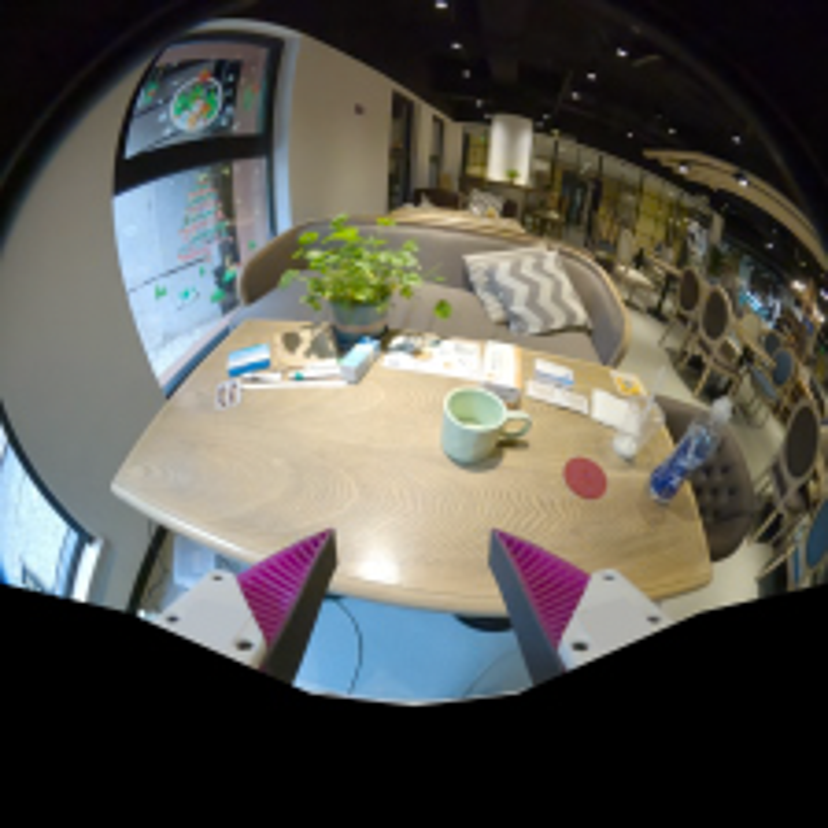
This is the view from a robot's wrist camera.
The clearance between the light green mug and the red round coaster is 9.1 cm.
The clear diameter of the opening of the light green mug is 9.1 cm.
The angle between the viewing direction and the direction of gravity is 46 degrees.
